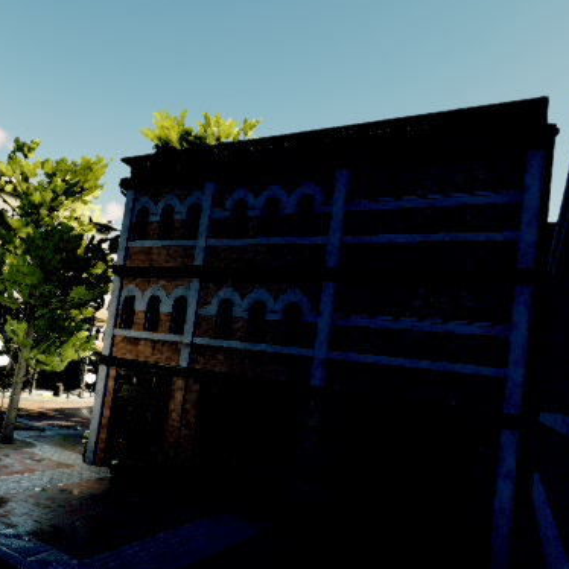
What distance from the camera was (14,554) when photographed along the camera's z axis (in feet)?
23.1

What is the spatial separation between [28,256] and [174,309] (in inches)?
224

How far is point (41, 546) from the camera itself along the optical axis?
7540mm

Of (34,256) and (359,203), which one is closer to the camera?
(359,203)

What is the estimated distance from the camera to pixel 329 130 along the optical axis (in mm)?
12642

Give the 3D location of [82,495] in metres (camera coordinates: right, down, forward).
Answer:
(-4.88, 5.09, 10.83)

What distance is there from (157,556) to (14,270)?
1049 cm

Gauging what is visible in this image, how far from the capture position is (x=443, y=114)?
38.0 feet

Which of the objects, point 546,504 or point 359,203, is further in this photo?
point 546,504

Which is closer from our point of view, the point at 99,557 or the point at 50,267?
the point at 99,557

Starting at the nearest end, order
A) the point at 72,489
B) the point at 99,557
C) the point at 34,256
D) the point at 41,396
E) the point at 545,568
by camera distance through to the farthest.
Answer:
the point at 99,557
the point at 72,489
the point at 545,568
the point at 34,256
the point at 41,396

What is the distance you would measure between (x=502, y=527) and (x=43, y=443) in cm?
1413

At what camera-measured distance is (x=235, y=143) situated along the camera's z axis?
541 inches

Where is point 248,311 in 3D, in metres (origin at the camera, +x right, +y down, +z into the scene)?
(-1.00, 0.74, 12.90)

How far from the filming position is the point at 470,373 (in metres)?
10.5

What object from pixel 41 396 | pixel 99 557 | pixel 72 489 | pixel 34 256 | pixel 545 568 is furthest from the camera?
pixel 41 396

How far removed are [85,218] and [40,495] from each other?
1189 cm

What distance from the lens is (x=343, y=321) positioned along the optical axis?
11.8 metres

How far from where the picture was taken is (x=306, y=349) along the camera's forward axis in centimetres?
1192

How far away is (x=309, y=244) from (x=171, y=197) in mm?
4898

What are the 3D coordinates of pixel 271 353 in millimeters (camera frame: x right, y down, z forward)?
(-376, 1792, 12344)

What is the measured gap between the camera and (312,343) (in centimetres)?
1198

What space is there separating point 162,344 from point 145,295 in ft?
5.49
